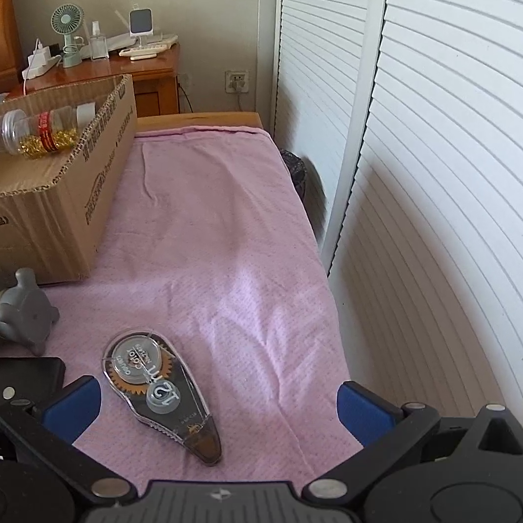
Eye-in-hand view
> is there a pink cloth here
True or false?
true
> will need to grip the correction tape dispenser, how wide is it
Reply in plain English.
Close to 0.035 meters.
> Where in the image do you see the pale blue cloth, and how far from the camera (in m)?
I can't spot any pale blue cloth.
